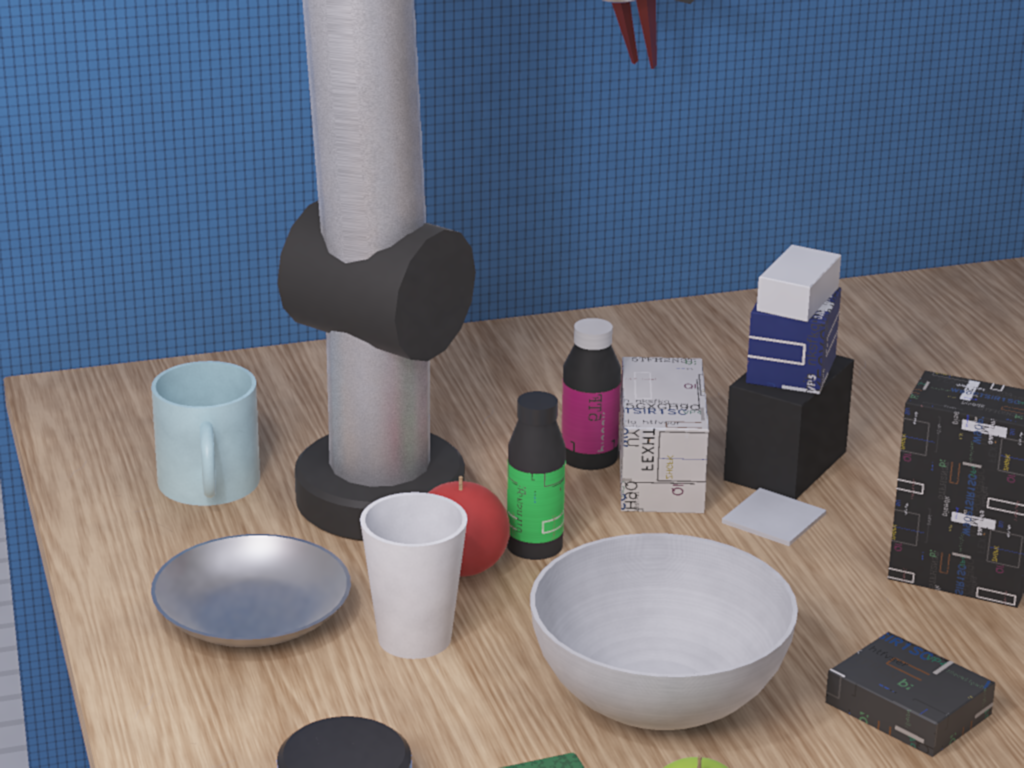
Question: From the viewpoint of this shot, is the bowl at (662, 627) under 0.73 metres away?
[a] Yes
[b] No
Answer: [b]

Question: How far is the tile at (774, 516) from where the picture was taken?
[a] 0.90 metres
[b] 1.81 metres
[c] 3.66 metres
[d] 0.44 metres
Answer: [b]

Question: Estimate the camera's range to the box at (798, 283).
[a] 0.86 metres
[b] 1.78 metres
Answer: [b]

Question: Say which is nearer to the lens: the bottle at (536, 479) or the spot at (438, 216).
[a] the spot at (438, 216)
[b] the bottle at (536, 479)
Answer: [b]

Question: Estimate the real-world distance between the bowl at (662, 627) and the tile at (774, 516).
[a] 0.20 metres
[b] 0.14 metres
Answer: [a]

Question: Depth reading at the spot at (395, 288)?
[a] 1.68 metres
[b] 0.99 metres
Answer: [a]

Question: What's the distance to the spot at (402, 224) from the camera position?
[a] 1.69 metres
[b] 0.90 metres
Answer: [a]

